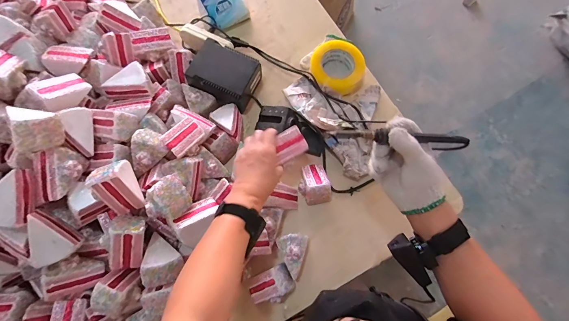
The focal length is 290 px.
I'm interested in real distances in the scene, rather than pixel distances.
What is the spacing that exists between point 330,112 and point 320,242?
29.5cm

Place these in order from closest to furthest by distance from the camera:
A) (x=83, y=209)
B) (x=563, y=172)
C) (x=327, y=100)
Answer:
(x=83, y=209)
(x=327, y=100)
(x=563, y=172)

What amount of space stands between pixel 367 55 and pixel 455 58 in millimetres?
499

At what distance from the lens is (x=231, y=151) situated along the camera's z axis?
654mm

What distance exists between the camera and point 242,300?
1.898 feet

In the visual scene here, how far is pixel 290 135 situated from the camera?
1.842 feet

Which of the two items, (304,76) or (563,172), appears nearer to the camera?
(304,76)

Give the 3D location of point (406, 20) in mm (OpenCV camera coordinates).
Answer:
(694, -794, 1663)

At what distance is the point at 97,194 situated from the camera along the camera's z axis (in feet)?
1.548

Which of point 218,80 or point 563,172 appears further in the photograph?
point 563,172

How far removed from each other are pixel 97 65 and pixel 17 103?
15.5 cm

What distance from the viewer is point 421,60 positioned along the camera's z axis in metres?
1.732

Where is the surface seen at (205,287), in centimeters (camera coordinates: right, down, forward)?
(-8.6, 13.9, 32.0)

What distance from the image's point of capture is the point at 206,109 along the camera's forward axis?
2.196 feet

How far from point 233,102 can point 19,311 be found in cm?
55.2

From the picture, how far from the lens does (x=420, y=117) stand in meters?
1.481

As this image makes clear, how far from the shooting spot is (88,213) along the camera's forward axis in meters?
0.496

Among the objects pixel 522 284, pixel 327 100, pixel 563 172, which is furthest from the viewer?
pixel 563 172

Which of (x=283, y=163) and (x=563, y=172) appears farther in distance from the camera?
(x=563, y=172)

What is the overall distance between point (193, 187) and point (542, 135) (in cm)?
179.4

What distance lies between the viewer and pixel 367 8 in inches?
64.65

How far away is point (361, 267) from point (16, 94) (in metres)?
0.760

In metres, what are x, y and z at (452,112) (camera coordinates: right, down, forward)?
(0.862, -0.248, 1.499)
